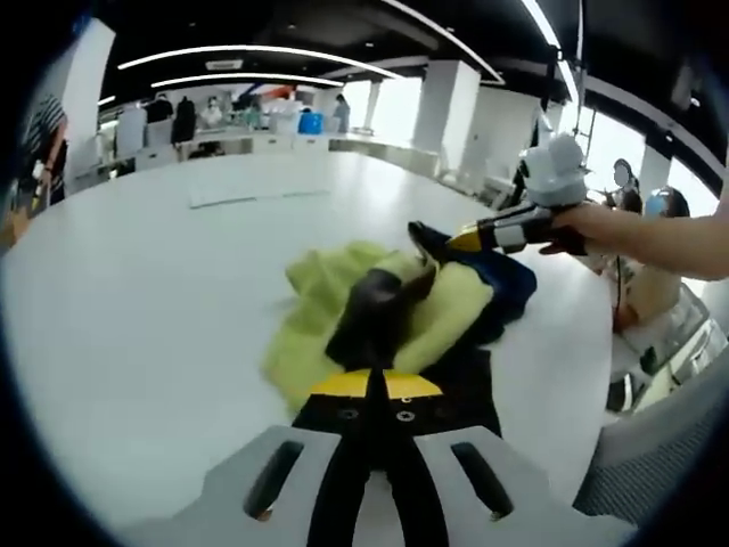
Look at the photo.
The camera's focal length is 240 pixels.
can see the white column:
Y.
